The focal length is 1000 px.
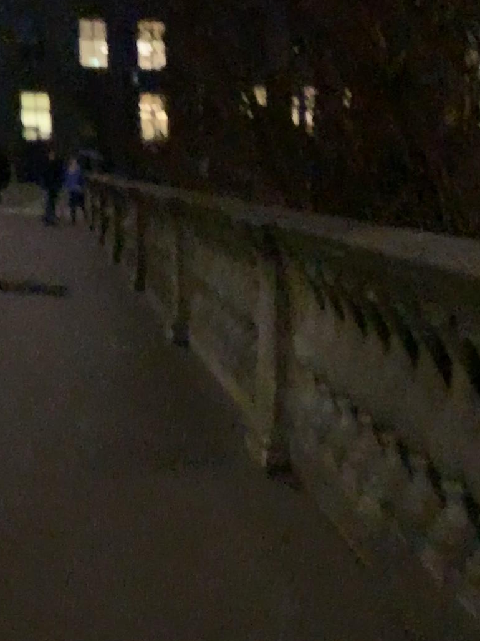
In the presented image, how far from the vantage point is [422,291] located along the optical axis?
2576 mm

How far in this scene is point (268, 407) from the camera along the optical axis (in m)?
4.47

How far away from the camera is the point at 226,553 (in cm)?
344

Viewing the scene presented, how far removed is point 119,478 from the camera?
168 inches

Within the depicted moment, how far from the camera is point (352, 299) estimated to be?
11.2 ft

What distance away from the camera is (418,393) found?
2953mm

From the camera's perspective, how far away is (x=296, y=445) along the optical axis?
4124 millimetres

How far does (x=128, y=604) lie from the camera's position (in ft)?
10.1

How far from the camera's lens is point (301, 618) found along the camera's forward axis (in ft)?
9.59
